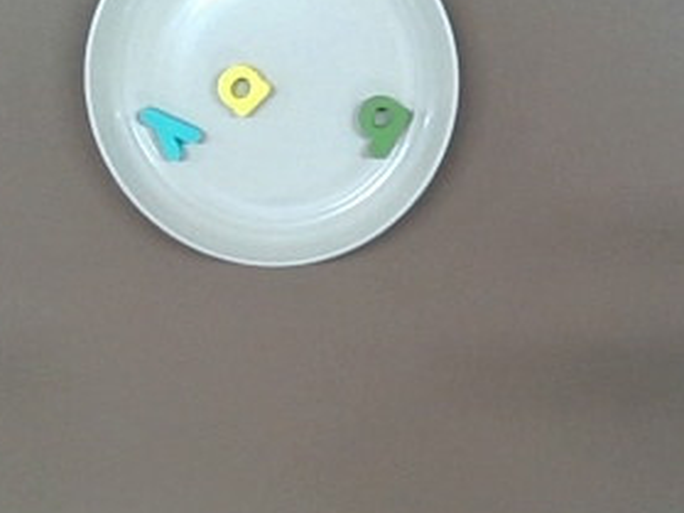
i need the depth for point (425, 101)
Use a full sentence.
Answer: The estimated depth of point (425, 101) from the camera is 514 millimeters.
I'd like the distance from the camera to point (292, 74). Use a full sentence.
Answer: In camera coordinates, point (292, 74) has a depth of 520 millimeters.
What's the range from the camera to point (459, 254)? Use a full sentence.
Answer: The image puts point (459, 254) at a depth of 549 millimeters.
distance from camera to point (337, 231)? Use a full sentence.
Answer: The depth of point (337, 231) is 532 millimeters.
